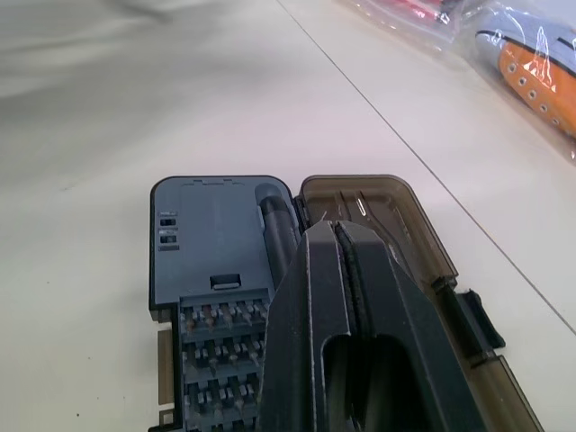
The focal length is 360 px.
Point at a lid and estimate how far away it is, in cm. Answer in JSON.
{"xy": [378, 211], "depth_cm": 23.6}
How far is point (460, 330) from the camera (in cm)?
19.7
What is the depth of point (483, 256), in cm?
24.0
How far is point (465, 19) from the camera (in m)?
0.41
